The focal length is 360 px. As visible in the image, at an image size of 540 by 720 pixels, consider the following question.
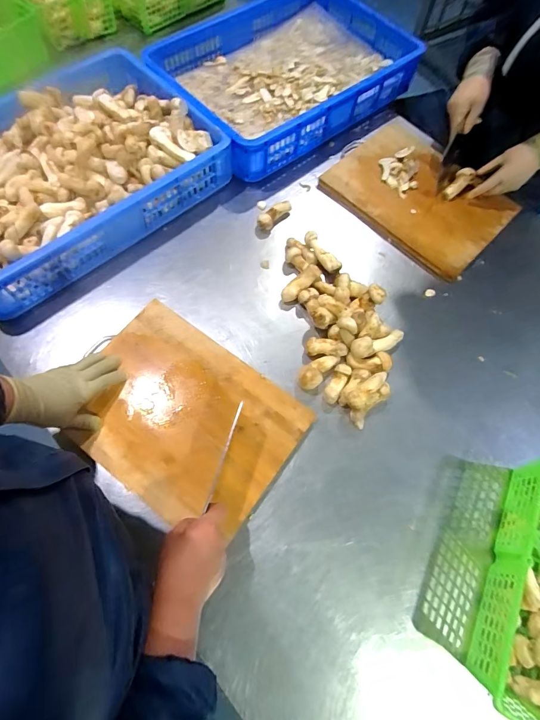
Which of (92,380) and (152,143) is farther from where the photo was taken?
(152,143)

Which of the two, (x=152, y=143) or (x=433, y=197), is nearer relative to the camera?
(x=152, y=143)

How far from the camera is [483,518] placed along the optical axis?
59.2 centimetres

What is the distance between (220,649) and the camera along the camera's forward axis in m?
0.520

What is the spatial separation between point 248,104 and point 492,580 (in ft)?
3.668

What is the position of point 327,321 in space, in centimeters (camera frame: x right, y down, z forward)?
(10.5, -7.0, 66.6)

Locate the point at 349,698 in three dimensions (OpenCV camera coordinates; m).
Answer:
(0.108, 0.458, 0.493)

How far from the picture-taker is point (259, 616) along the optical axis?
1.753 ft

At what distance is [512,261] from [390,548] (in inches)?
26.11

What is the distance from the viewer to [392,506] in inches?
23.59

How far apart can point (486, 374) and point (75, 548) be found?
2.381ft

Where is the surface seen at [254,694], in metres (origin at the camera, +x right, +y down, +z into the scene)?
(-0.021, 0.460, 0.500)

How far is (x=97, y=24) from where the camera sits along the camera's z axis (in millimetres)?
1027

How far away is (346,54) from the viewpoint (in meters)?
1.027

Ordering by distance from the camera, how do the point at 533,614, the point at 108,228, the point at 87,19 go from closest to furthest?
the point at 533,614 → the point at 108,228 → the point at 87,19

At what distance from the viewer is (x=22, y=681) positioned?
15.0 cm

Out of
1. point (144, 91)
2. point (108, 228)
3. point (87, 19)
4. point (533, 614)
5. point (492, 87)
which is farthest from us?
point (87, 19)

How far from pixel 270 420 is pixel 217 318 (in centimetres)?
23.7

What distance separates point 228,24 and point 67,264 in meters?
0.805

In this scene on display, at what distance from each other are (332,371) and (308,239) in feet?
0.922

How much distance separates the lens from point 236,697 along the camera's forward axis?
49.9 centimetres

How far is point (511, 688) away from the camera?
1.606ft
